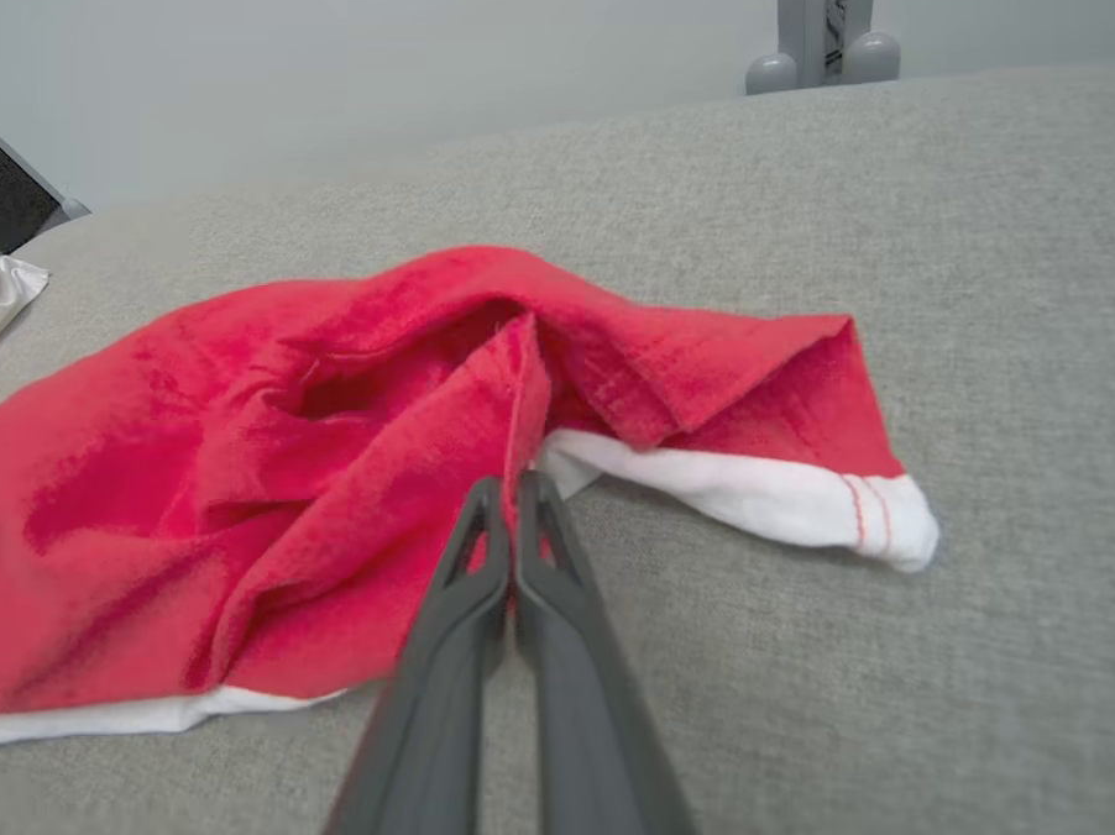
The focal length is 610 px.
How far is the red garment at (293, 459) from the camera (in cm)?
15.7
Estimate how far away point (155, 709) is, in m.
0.16
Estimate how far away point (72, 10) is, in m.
0.60
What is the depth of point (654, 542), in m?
0.15
